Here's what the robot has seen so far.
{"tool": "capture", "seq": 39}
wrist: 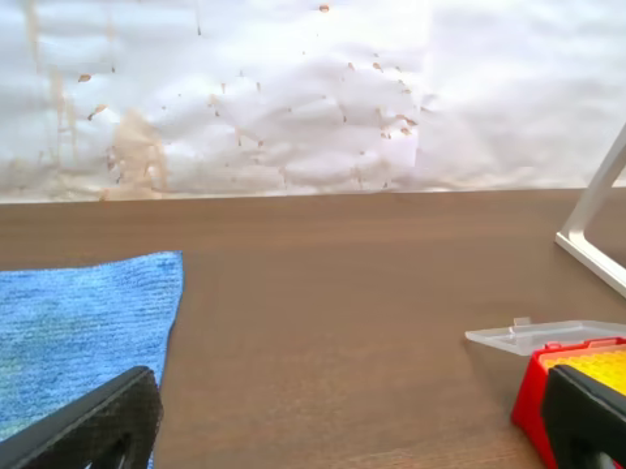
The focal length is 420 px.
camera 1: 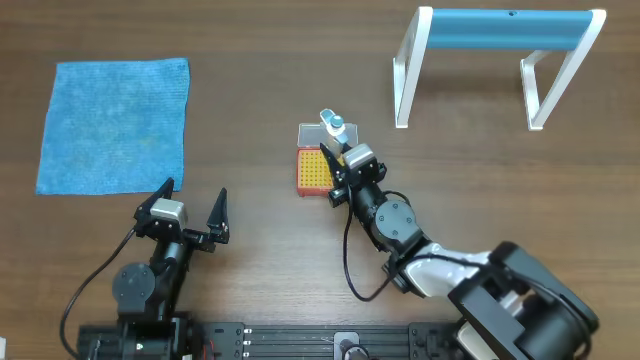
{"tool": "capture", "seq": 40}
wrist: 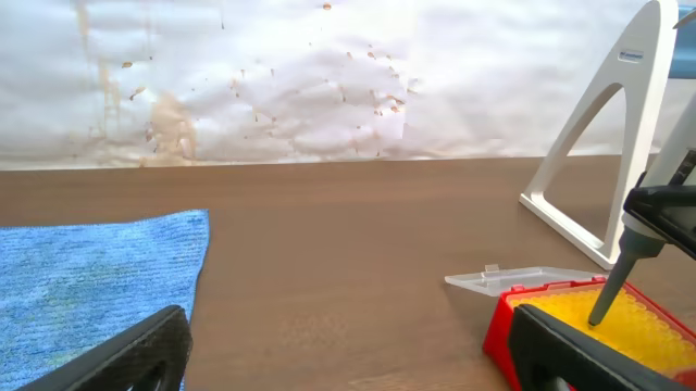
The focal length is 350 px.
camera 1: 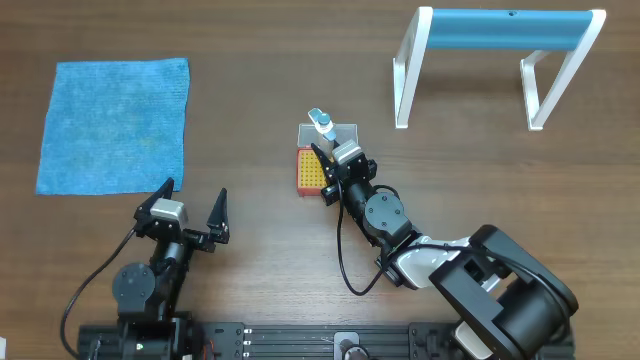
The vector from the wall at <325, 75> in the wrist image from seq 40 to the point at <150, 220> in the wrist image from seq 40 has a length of 0.340m.
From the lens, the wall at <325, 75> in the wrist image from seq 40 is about 0.572m away.
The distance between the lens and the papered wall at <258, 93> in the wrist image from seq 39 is 0.564m.
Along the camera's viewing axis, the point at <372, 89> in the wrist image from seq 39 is 0.583m out.
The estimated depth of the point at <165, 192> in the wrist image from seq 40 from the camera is 0.508m.
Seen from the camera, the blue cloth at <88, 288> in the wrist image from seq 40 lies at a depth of 0.329m.
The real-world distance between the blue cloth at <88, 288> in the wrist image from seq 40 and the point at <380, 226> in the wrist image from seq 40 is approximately 0.323m.
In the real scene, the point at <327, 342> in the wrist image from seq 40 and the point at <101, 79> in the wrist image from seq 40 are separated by 0.493m, point to point.
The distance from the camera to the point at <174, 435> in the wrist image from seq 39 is 0.280m.
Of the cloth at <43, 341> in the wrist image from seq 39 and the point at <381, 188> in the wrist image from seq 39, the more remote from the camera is the point at <381, 188> in the wrist image from seq 39.
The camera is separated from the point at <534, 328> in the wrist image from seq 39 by 0.377m.
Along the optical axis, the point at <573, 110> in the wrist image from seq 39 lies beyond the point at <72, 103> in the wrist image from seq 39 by 0.105m.
